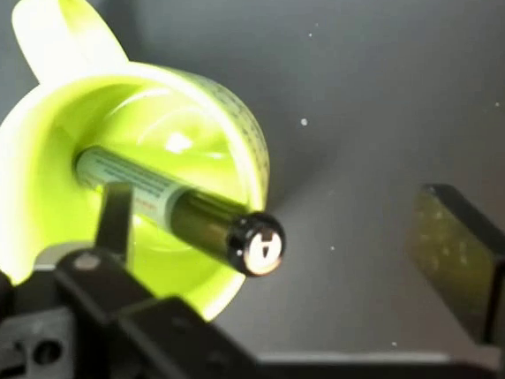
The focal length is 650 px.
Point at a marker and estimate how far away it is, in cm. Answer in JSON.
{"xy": [214, 228], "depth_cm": 18.4}
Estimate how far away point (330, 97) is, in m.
0.271
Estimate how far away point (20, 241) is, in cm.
20.2
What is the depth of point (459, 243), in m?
0.139
